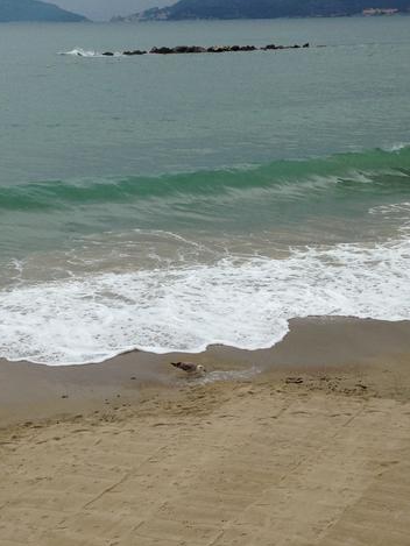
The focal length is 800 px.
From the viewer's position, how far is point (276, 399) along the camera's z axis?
1024 centimetres

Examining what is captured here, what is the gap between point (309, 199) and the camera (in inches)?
888

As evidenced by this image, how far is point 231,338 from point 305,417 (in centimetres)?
297

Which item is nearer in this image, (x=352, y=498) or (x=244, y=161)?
(x=352, y=498)

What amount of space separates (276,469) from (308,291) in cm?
646

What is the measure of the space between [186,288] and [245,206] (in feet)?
25.1

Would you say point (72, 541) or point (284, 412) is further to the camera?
point (284, 412)

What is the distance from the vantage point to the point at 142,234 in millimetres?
18561

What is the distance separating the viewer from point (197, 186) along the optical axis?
23.5 metres

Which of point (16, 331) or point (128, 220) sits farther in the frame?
point (128, 220)

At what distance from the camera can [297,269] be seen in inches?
619

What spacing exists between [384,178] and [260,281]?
473 inches

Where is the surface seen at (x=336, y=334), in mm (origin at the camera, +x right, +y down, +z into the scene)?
(2058, 971, 12722)

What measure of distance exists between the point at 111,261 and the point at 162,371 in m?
5.34

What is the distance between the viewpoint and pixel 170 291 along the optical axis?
1422 cm

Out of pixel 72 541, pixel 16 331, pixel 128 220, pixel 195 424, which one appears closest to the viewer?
pixel 72 541

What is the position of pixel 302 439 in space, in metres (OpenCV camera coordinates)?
(1.09, 1.86, 9.04)

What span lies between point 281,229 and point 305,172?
6.82 meters

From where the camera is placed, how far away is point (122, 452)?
8.76 metres

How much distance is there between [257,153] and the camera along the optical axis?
29.2 meters

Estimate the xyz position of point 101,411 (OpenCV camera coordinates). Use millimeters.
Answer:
(-1299, 1747, 10090)

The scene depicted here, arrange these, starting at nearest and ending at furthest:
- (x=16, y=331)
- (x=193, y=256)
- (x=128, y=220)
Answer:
(x=16, y=331), (x=193, y=256), (x=128, y=220)

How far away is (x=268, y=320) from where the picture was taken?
1317 cm
